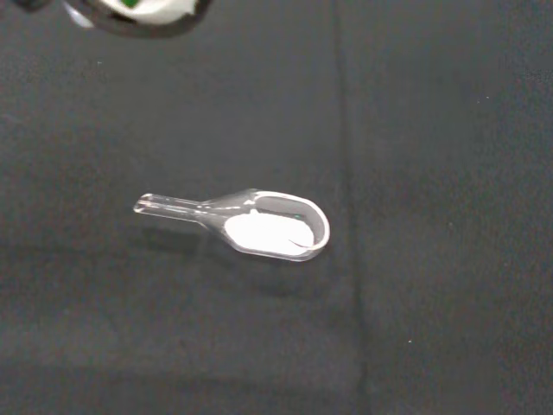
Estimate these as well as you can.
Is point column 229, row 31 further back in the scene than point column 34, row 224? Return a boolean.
true
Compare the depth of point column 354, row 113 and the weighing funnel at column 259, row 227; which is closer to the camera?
the weighing funnel at column 259, row 227
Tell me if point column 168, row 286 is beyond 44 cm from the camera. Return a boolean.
false
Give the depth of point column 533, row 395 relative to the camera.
26.5 cm
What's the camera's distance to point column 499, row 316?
29.0 cm
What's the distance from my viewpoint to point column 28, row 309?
25.5 cm
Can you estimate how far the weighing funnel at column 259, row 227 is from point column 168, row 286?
5.7 cm
